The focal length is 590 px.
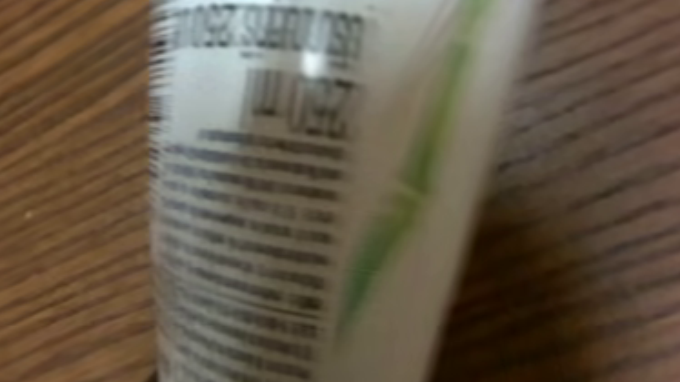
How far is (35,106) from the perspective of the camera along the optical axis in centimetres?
11.6

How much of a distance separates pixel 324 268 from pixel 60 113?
3.37 inches

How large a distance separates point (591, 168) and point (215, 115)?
74 millimetres

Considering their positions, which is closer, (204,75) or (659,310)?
(204,75)

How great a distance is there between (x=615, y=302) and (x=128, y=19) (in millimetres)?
103

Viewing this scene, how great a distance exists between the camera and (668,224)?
0.10 metres

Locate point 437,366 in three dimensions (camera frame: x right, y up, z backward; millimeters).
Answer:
(16, -30, -105)

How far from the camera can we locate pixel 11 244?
0.376 ft

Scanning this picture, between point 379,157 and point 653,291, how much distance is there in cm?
7.0

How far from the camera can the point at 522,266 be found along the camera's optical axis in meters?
0.10

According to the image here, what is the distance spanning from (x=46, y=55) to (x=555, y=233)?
0.341 feet

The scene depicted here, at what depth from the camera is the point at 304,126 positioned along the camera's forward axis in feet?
0.17

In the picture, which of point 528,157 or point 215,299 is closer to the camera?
point 215,299

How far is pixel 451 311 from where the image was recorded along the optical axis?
10.5 cm

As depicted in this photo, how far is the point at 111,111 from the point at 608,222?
0.304 feet

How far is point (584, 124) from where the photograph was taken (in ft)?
0.34

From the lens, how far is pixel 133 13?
0.11m

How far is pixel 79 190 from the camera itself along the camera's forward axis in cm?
11.4

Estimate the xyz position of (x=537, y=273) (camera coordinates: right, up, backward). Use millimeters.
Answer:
(33, -14, -104)

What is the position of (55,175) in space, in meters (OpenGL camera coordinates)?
(-0.058, 0.003, -0.114)

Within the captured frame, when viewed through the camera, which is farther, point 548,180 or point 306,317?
point 548,180
